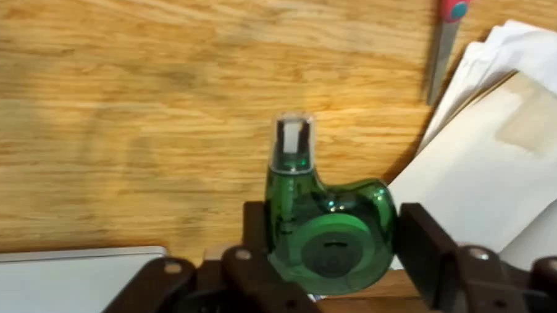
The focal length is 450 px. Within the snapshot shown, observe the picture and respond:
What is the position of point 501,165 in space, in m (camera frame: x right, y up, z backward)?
(0.170, -0.007, -0.359)

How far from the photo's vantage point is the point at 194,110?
270 millimetres

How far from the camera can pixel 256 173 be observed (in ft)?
1.031

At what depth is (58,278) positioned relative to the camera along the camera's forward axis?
30.8cm

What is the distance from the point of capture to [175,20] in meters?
0.234

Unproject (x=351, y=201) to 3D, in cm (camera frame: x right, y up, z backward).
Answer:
(2.4, -1.5, -15.5)

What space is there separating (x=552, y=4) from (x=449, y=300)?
24.1cm

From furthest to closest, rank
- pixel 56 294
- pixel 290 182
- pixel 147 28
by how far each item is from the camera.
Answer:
pixel 56 294, pixel 147 28, pixel 290 182

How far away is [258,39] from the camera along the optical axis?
25.3cm

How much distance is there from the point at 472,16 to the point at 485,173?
13.3cm

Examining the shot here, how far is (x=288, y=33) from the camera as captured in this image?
256 mm

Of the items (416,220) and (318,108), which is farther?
(318,108)

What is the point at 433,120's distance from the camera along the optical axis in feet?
1.050

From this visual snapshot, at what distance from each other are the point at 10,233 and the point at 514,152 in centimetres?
36.6

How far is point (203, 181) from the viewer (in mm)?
306

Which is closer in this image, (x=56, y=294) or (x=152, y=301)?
(x=152, y=301)

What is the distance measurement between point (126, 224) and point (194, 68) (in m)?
0.128

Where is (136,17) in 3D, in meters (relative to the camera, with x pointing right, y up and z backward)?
(-0.072, 0.070, -0.228)

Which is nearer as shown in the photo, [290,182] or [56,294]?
[290,182]

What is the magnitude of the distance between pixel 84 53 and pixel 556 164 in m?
0.352

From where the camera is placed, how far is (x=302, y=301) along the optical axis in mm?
96

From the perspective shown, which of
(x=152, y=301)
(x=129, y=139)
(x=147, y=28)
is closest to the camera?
(x=152, y=301)

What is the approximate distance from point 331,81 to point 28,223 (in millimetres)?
217
